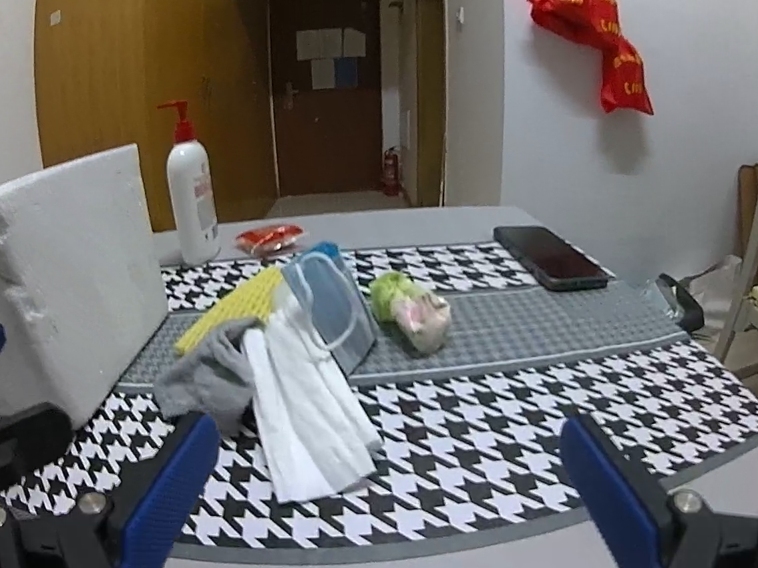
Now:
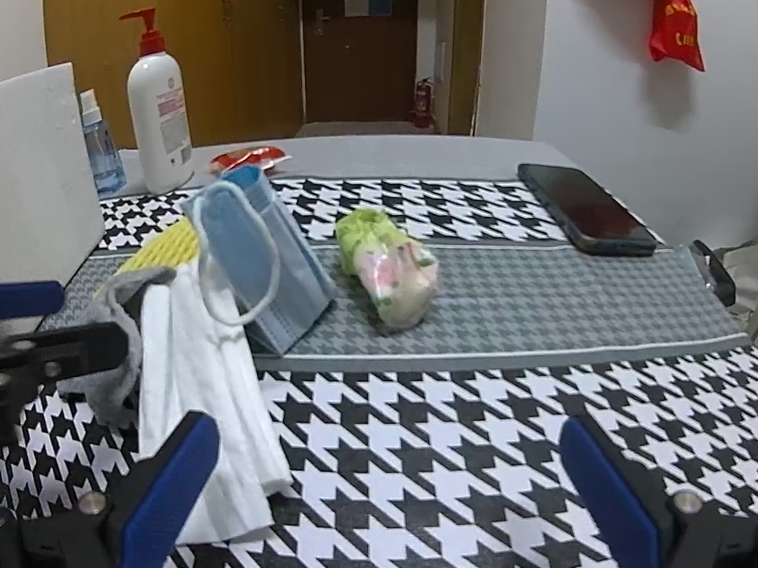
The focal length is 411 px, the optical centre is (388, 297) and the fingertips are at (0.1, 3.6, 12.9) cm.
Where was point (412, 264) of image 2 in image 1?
[432, 307]
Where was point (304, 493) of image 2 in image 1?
[388, 455]
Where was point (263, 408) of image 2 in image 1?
[356, 402]
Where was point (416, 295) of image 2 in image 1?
[437, 328]
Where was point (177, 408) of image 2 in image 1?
[289, 410]
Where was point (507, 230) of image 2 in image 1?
[491, 281]
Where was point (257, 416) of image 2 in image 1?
[355, 407]
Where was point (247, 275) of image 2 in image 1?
[328, 317]
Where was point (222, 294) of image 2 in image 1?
[309, 332]
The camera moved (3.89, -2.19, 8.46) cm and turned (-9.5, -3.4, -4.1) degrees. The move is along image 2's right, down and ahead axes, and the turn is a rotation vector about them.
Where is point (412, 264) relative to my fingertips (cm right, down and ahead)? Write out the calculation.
Same point in image 1: (432, 307)
Lens distortion: small
Without the rotation = (432, 307) rotated by (9.5, 3.4, 4.1) degrees = (459, 242)
Parallax in x = 459 - 412 = 47 px
Pixels from centre = 459 - 388 = 71 px
Depth = (focal length * move right - pixels from centre * move ahead) / parallax = (411 * 3.89 - 71 * 8.46) / 47 = (1598.79 - 600.66) / 47 = 998.13 / 47 = 21.2 cm
Right of the camera = (x - centre x) * depth / focal length = (412 - 388) * 21.2 / 411 = 1.2 cm
Down from the camera = (y - centre y) * depth / focal length = (264 - 297) * 21.2 / 411 = -1.7 cm
From the fingertips = (right, down, depth) - fingertips = (1.2, -1.7, 21.2) - (0.1, 3.6, 12.9) = (1.1, -5.3, 8.3) cm
Between the fingers? no
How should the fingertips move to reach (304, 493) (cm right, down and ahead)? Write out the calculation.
Same point in image 1: (388, 455)
Lens distortion: significant, but it mostly cancels in the depth
Without the rotation = (388, 455) rotated by (9.5, 3.4, 4.1) degrees = (403, 381)
Parallax in y = 381 - 493 = -112 px
Pixels from centre = 381 - 297 = 84 px
Depth = (focal length * move down - pixels from centre * move ahead) / parallax = (411 * (-2.19) - 84 * 8.46) / (-112) = (-900.09 - 710.64) / (-112) = -1610.73 / (-112) = 14.4 cm
Right of the camera ~ -3.2 cm
Down from the camera ~ 7.6 cm
From the fingertips = (right, down, depth) - fingertips = (-3.2, 7.6, 14.4) - (0.1, 3.6, 12.9) = (-3.3, 4.0, 1.5) cm
Between the fingers? no
